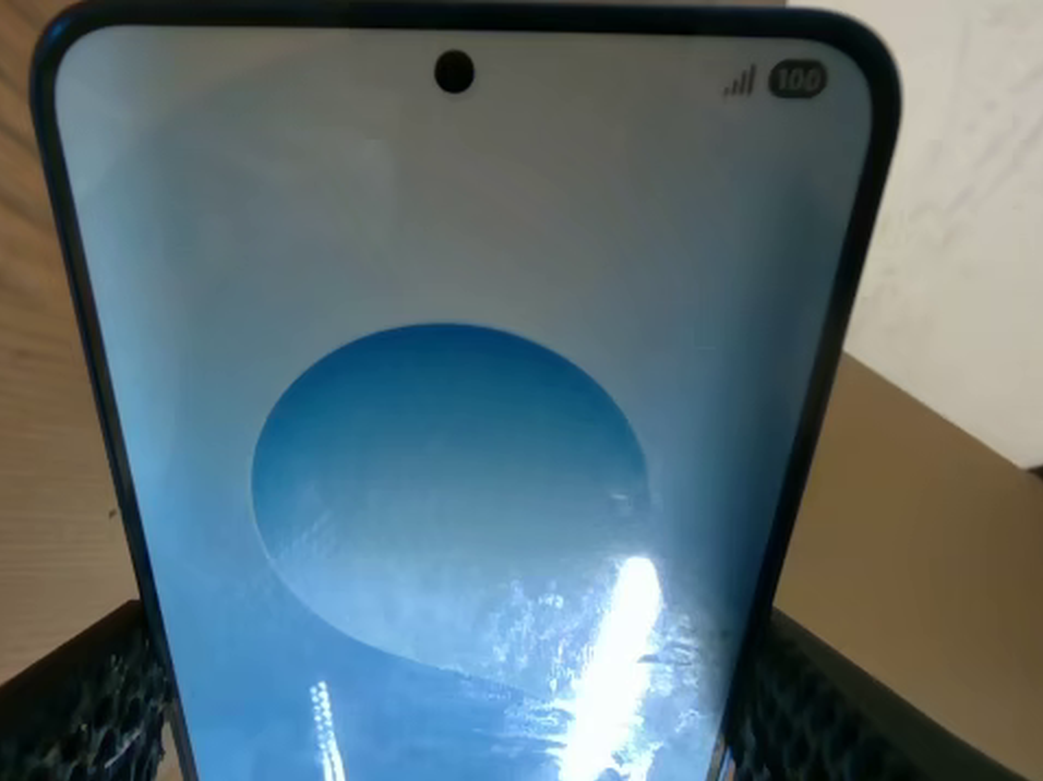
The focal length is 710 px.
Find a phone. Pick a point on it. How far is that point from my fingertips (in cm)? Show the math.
Where the fingertips would meet: pixel (452, 644), depth: about 9.5 cm
Phone: pixel (465, 232), depth: about 6.7 cm
Ahead = object depth - fingertip depth = 6.7 - 9.5 = -2.8 cm
Right of the fingertips: about 0.2 cm
Down from the fingertips: about -4.9 cm
Total distance = sqrt(ahead^2 + right^2 + down^2) = sqrt((-2.8)^2 + 0.2^2 + (-4.9)^2) = 5.6 cm
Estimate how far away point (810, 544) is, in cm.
81.3
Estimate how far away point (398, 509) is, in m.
0.079
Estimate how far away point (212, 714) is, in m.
0.094
